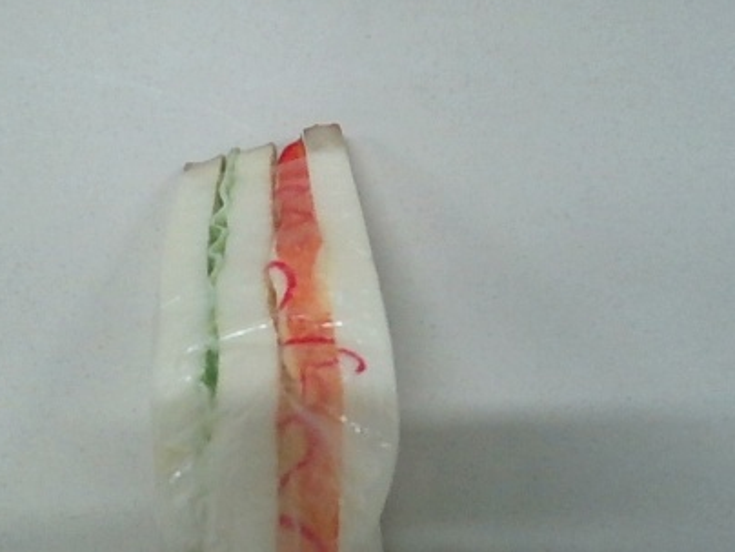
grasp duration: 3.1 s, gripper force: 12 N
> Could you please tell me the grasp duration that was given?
The grasp duration is 3.1 seconds.
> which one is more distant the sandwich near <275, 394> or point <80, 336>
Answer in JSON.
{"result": "point <80, 336>"}
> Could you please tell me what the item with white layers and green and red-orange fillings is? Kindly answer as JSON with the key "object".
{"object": "sandwich"}
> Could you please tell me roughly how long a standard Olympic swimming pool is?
A standard Olympic swimming pool is 50 metres long.
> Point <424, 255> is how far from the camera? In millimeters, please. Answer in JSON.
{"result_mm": 212}
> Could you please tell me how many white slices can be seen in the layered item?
There are three white slices.
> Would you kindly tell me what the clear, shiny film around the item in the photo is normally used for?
It is normally used to wrap food and keep it fresh and clean.
